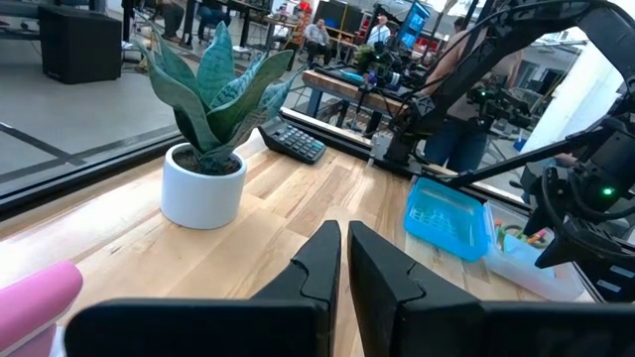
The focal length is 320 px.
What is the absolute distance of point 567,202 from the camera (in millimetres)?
444

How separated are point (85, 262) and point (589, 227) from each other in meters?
0.598

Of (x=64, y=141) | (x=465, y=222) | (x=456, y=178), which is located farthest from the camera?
(x=64, y=141)

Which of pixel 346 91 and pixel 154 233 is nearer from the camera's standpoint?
pixel 154 233

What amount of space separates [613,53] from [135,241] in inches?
26.84

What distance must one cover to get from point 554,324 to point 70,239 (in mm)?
402

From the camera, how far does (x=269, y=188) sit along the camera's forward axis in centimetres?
53.3

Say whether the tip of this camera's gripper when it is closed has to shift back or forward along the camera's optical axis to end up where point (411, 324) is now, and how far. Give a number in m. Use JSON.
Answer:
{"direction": "back", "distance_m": 0.054}

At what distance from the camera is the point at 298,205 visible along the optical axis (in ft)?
1.688

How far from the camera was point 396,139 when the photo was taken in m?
0.761

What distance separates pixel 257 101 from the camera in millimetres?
332

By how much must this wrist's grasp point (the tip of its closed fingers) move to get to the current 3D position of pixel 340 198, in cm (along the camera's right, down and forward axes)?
(2.8, 1.2, 46.9)

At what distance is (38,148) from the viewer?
5.906ft

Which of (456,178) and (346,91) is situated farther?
(346,91)

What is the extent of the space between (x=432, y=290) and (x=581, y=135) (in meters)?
0.784

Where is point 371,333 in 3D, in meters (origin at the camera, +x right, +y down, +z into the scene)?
(0.013, 0.037, 0.078)

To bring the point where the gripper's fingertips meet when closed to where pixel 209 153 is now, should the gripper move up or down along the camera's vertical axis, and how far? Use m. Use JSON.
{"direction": "up", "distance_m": 0.052}

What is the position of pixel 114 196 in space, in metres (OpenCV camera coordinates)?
(-0.256, 0.019, 0.397)

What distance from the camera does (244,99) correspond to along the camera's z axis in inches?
12.60

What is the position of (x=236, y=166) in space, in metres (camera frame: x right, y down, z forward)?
(-0.108, -0.020, 0.420)

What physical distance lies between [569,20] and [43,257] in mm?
747

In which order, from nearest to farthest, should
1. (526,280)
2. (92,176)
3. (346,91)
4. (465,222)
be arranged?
(92,176) < (526,280) < (465,222) < (346,91)

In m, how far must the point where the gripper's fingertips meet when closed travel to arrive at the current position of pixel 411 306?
0.053

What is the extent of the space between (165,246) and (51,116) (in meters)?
2.487

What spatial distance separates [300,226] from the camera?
466mm

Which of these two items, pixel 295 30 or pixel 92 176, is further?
pixel 295 30

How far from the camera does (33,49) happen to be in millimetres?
3199
